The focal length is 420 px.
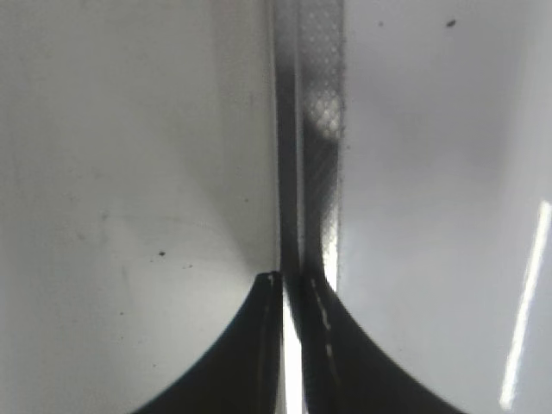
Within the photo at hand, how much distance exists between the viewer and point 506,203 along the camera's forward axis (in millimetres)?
132

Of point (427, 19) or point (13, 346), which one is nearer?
point (427, 19)

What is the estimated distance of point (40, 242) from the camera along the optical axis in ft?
0.41

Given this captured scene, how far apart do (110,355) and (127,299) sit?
0.073ft

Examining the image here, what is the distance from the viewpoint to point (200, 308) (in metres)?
0.14

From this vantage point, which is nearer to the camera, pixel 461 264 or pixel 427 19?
pixel 427 19

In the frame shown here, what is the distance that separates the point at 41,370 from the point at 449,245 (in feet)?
0.45

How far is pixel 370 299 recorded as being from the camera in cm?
13.9

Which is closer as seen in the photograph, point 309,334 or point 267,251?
point 309,334

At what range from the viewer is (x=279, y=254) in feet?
0.43

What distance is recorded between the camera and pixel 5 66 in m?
0.11

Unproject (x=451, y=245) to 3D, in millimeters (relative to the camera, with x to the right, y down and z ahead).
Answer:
(56, 17, 135)

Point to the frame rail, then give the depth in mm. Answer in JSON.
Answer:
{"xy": [316, 128], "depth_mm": 119}

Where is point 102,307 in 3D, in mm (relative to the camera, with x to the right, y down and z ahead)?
(-54, 36, 133)

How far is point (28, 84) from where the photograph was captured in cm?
11.0

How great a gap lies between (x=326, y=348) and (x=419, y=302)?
73mm

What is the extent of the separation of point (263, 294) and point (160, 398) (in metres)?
0.04

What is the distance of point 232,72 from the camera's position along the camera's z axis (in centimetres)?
11.4
